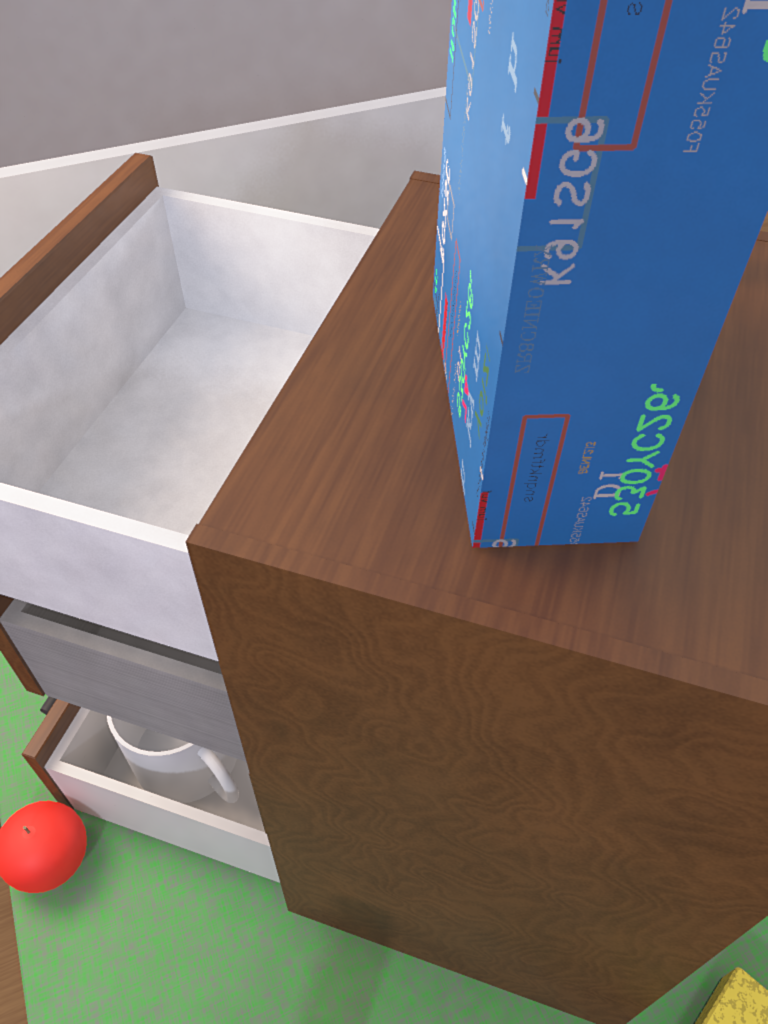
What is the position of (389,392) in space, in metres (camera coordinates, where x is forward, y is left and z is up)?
(0.351, -0.002, 0.050)

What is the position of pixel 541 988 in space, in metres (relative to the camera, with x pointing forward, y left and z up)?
(0.588, -0.111, -0.334)

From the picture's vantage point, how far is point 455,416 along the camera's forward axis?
33.0 centimetres

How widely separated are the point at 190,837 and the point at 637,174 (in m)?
0.601

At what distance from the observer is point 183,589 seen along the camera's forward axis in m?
0.357

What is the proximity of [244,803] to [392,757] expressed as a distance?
369 mm

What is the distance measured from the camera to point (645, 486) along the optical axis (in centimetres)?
27.7

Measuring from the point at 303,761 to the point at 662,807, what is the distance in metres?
0.173

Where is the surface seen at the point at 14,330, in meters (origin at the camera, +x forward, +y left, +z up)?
(0.423, 0.187, 0.092)

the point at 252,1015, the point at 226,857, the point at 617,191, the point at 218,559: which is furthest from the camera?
the point at 226,857

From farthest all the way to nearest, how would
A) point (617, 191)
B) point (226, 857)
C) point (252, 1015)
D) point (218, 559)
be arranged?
point (226, 857)
point (252, 1015)
point (218, 559)
point (617, 191)

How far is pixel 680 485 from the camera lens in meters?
0.319

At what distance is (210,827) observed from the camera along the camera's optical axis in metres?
0.611

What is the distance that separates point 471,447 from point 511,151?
10.7 cm

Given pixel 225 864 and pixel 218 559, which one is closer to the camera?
pixel 218 559

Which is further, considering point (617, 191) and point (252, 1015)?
point (252, 1015)

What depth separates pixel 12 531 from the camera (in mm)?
368

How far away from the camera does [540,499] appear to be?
0.279 m

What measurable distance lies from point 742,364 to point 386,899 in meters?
0.398

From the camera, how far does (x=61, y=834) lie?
640 millimetres

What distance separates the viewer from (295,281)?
0.524 m

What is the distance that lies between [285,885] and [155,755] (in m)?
0.135
